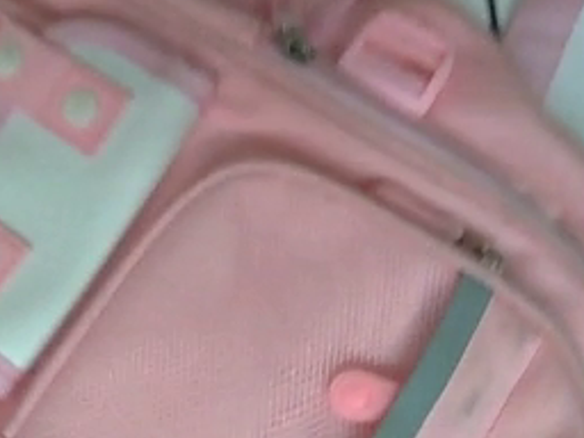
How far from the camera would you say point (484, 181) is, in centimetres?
~27.3 cm.
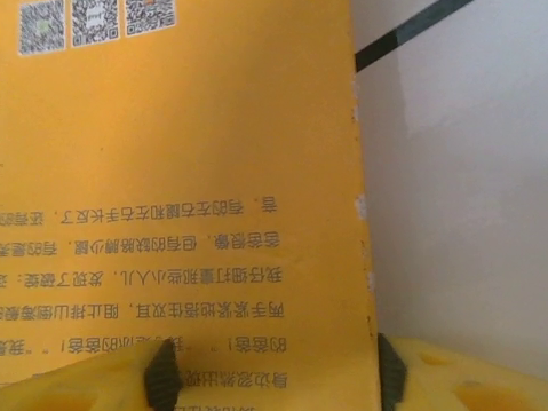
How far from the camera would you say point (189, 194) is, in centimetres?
~10.9 cm.
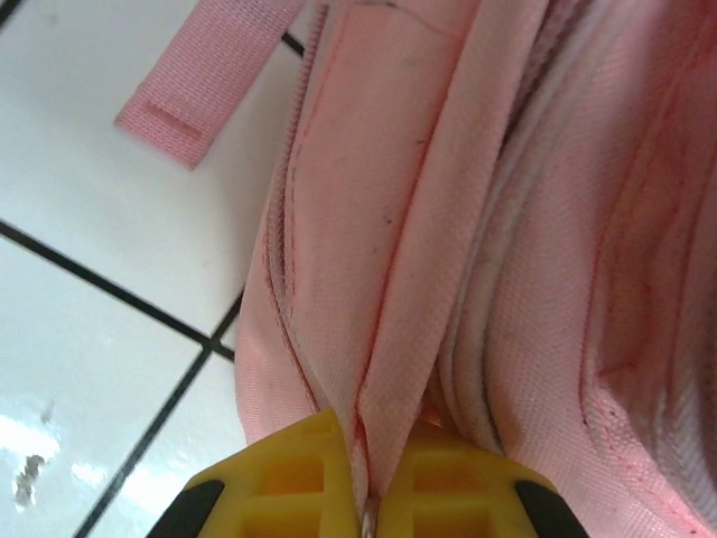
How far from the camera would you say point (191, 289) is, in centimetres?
~14.8 cm.
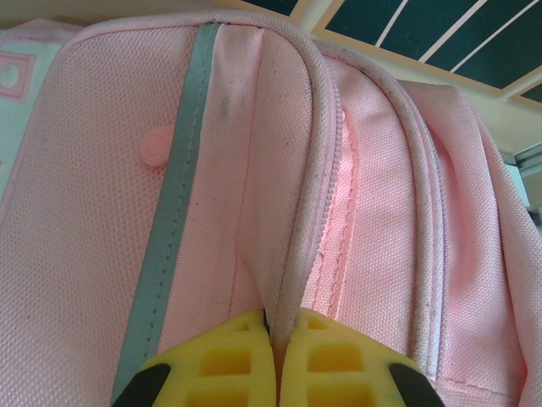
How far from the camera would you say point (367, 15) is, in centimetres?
~34.6 cm.
